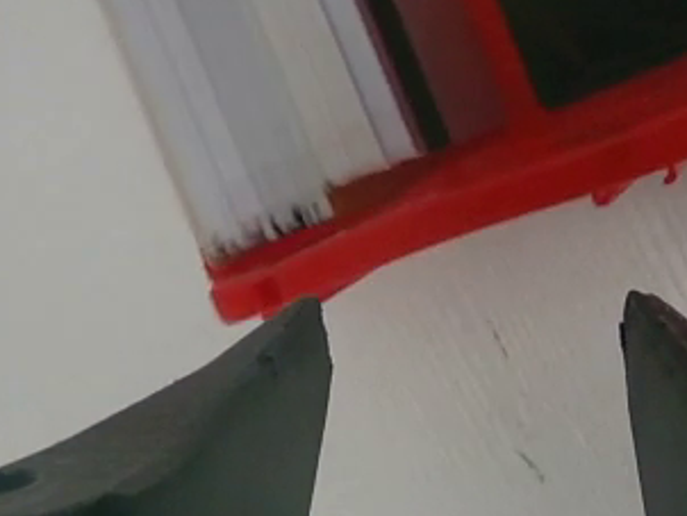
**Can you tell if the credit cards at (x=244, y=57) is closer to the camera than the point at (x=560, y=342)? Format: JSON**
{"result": true}

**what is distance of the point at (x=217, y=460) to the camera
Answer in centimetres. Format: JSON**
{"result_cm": 9.1}

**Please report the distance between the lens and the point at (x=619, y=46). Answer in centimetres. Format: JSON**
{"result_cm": 23.2}

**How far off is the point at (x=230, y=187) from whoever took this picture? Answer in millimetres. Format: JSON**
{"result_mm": 228}

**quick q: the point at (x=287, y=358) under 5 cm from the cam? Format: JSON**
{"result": false}

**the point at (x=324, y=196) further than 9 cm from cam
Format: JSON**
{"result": true}

